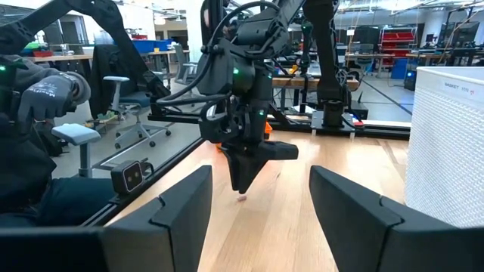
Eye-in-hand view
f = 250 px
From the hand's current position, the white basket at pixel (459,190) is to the right.
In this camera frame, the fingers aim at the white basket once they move down.
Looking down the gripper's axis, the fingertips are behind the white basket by 122 mm.
